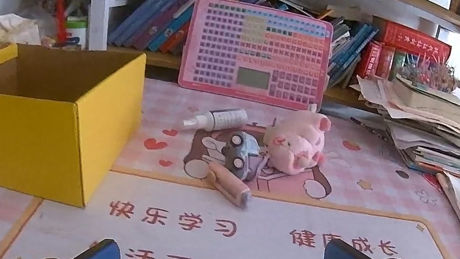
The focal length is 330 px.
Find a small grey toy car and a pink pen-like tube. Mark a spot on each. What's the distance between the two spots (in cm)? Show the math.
Small grey toy car: at (240, 151), depth ≈ 39.7 cm
Pink pen-like tube: at (229, 184), depth ≈ 38.0 cm
Difference across the image ≈ 4.1 cm
Depth difference = 39.7 − 38.0 = 1.7 cm
Total distance = √(difference across the image² + depth difference²) = √(4.1² + 1.7²) = 4.4 cm
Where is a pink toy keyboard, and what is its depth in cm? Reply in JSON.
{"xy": [255, 49], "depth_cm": 68.1}
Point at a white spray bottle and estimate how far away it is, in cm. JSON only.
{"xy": [216, 119], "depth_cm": 51.8}
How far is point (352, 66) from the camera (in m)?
0.74
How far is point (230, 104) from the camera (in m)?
0.66
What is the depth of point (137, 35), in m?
0.76
